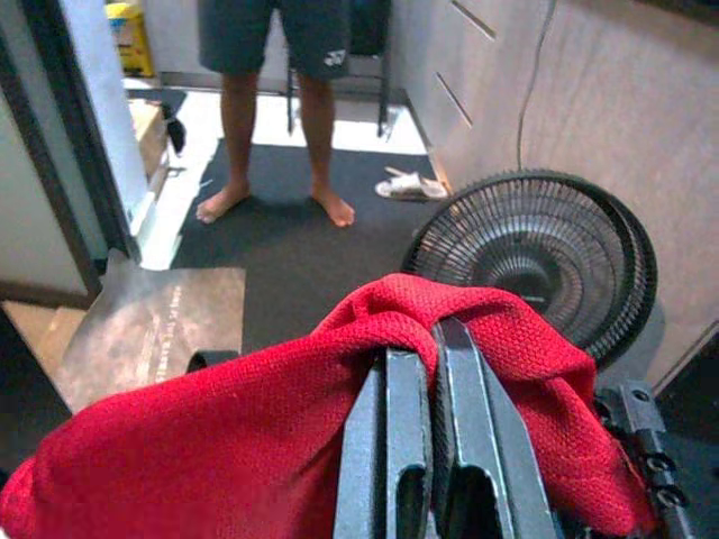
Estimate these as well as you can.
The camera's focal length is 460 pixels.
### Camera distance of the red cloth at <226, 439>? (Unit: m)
0.110 m.

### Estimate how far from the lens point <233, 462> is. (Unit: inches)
4.4 in.

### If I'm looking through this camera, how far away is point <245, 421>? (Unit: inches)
4.2 in.

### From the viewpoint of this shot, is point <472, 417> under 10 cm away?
Yes.

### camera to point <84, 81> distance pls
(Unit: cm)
91.1 cm.

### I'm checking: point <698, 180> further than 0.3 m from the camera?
Yes.

